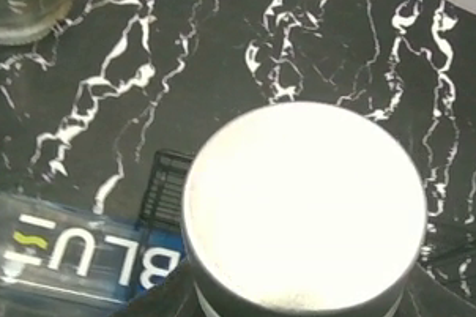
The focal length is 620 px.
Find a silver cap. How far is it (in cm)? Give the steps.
Pixel: (304, 199)
Endpoints: (183, 224), (424, 224)
Apparent span = 424 − 183 = 241 px
True span ≈ 3.5 cm
Distance = focal length × true span / apparent span = 620 × 3.5 / 241 = 9.0 cm
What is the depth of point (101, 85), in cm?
46.1
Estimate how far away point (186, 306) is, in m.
0.097
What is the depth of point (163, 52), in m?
0.485
